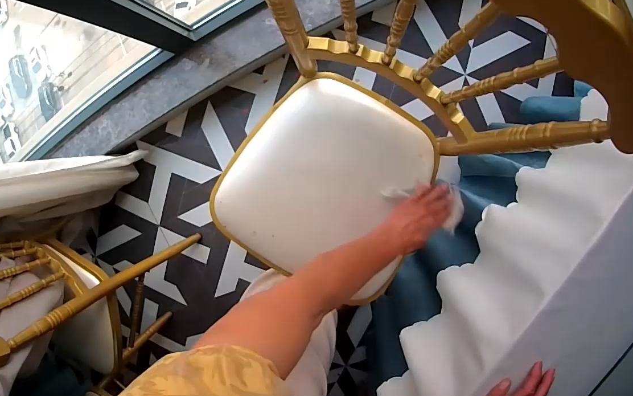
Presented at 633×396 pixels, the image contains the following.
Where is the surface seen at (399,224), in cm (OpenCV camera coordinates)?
(13.7, 4.4, 56.3)

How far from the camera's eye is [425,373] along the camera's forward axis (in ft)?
1.75

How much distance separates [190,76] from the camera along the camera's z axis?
92.8 cm

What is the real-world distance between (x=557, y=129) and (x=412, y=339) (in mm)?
481

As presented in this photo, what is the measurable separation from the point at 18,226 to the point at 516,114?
5.093 feet

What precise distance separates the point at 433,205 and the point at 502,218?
0.469 feet

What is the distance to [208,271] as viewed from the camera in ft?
3.96

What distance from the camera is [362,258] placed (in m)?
0.46

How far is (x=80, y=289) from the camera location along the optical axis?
0.65 metres

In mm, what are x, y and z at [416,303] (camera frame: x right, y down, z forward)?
(235, 248, 766)

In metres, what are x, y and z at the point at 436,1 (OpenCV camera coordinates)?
(0.397, -0.604, 0.930)

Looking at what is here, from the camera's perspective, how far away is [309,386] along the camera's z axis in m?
0.75

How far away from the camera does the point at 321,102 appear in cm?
63.2

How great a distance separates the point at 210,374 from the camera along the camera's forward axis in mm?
201

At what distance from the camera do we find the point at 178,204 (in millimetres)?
1160
